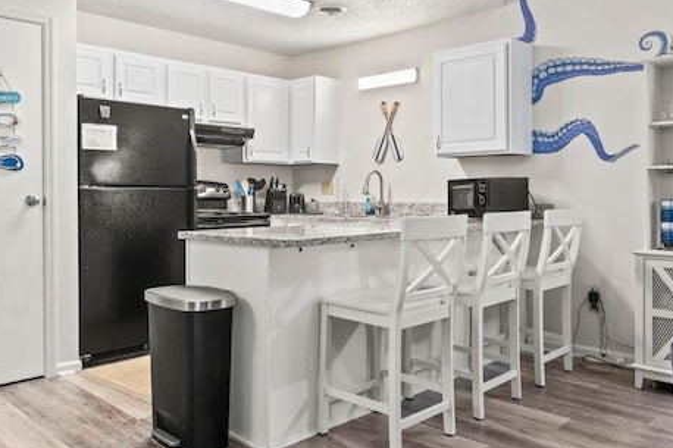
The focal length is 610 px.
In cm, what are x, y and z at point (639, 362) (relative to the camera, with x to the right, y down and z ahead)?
(169, 77, 344)

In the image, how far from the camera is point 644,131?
354cm

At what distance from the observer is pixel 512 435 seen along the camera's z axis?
2.73m

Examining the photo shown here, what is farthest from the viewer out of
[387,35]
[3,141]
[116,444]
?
[387,35]

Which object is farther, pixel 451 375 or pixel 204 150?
pixel 204 150

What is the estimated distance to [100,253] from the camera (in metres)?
3.78

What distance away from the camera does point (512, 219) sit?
3.07 metres

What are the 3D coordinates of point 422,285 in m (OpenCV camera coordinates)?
(0.39, 0.28, 2.78)

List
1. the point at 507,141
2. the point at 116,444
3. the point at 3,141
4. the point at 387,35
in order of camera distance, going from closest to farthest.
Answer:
1. the point at 116,444
2. the point at 3,141
3. the point at 507,141
4. the point at 387,35

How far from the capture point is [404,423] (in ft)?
8.15

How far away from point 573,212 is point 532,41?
1.34 metres

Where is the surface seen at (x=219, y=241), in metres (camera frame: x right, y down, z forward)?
(-0.52, 0.08, 2.71)

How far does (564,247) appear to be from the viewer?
3649 mm

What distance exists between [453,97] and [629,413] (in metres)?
2.37

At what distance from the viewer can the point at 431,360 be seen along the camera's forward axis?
11.0ft

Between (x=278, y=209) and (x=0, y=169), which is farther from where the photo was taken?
(x=278, y=209)

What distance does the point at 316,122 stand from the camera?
18.1 ft

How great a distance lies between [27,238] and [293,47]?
3189 mm

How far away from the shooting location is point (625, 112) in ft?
12.7

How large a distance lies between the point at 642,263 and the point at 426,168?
1.98 meters

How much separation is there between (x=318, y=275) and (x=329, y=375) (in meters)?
0.46

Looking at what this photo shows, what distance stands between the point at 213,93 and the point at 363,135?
4.51 ft

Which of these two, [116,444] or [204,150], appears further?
[204,150]
